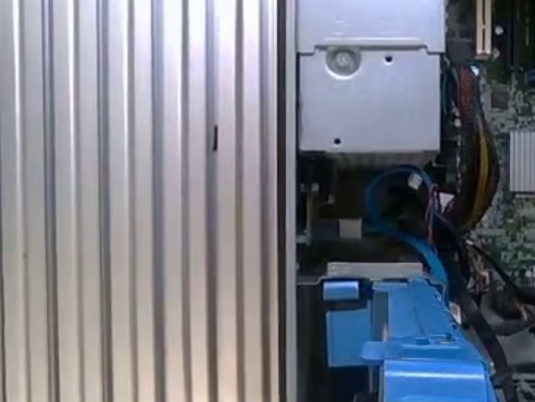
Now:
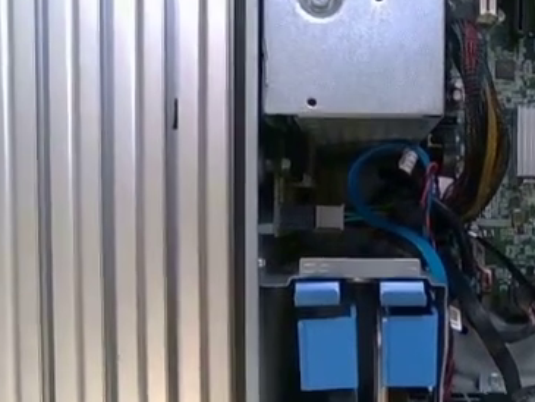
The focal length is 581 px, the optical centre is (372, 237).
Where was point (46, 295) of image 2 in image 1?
[105, 294]
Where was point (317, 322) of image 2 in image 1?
[341, 313]
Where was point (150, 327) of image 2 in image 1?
[194, 322]
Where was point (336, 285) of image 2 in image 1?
[356, 283]
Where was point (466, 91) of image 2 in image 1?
[463, 123]
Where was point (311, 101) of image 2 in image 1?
[336, 141]
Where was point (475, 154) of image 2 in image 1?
[471, 176]
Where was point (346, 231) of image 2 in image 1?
[364, 239]
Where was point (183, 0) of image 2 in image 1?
[223, 41]
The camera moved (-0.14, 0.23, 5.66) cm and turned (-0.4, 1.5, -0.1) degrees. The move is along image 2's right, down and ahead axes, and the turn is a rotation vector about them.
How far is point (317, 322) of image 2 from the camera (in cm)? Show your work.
Match in image 1: (341, 313)
Lens distortion: small
With the camera's turn undone = (341, 313) rotated by (0.4, -1.5, 0.1) degrees = (326, 309)
Disparity in y = 309 - 322 = -13 px
Pixels from centre = 309 - 237 = 72 px
Depth = (focal length * move down - pixels from centre * move ahead) / disparity = (581 * 0.23 - 72 * 5.66) / (-13) = (133.63 - 407.52) / (-13) = -273.89 / (-13) = 21.1 cm
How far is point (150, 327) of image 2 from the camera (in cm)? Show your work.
Match in image 1: (194, 322)
Lens distortion: small
With the camera's turn undone = (194, 322) rotated by (0.4, -1.5, 0.1) degrees = (177, 318)
Disparity in x = 177 - 150 = 27 px
Pixels from centre = 177 - 372 = -195 px
Depth = (focal length * move right - pixels from centre * move ahead) / disparity = (581 * (-0.14) - (-195) * 5.66) / 27 = (-81.34 - (-1103.7)) / 27 = 1022.36 / 27 = 37.9 cm
